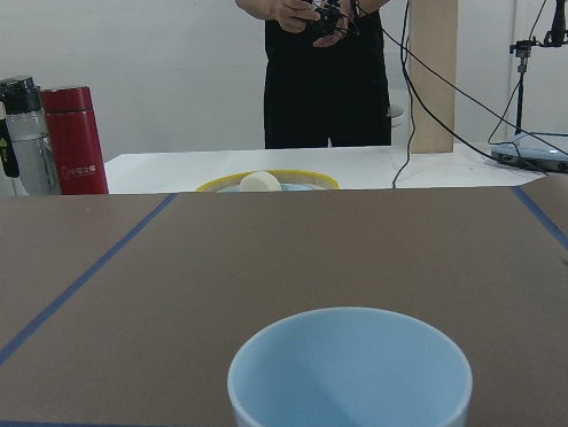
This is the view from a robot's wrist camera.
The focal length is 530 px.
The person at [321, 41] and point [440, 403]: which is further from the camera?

The person at [321, 41] is more distant.

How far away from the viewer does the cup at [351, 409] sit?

The depth is 20.8 cm.

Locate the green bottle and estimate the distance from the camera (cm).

This photo doesn't show any green bottle.

